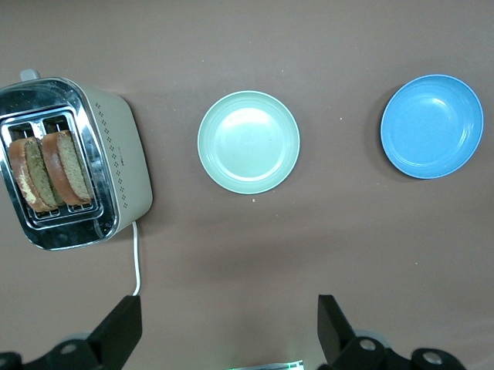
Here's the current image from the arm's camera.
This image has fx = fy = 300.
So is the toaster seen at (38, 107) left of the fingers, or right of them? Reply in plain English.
Left, as far as I can tell.
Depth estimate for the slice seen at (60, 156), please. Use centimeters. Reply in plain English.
The slice seen at (60, 156) sits about 38.8 cm away.
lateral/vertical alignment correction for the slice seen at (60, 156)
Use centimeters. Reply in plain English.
Shift 23.7 cm to the left and 8.4 cm up.
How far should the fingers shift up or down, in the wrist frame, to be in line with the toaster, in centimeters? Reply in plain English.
15.3 cm up.
